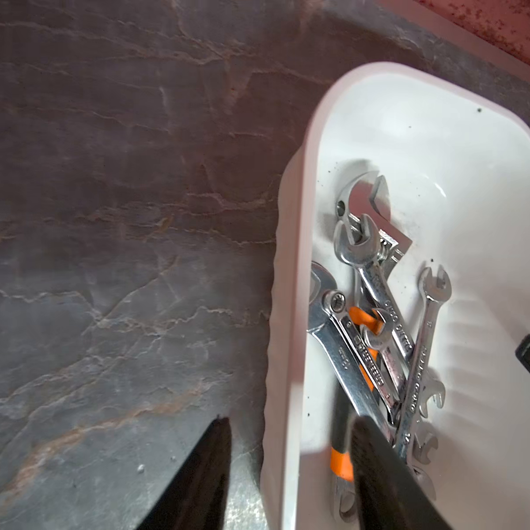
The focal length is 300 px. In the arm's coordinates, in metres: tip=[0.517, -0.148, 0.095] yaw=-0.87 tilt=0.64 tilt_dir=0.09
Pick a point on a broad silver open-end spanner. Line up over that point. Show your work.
Broad silver open-end spanner: pixel (323, 330)
Where the gripper would land: (236, 363)
Offset right in the picture: about 0.046 m
Offset up in the picture: about 0.017 m
Picture right, in the arm's axes = (cos(yaw), sin(yaw)) = (cos(-0.87), sin(-0.87)) = (0.645, -0.764)
Picture up, in the arm's axes = (-sin(yaw), cos(yaw)) = (0.764, 0.645)
Move = offset right * picture right + offset up * picture up = 0.046 * (0.645, -0.764) + 0.017 * (0.764, 0.645) = (0.043, -0.024) m
Target = tip + move = (0.517, -0.148) + (0.043, -0.024) = (0.560, -0.172) m
Distance to move = sqrt(0.043^2 + (-0.024)^2) = 0.049 m
Lined up already (within 0.02 m)? 0.049 >= 0.02, so no
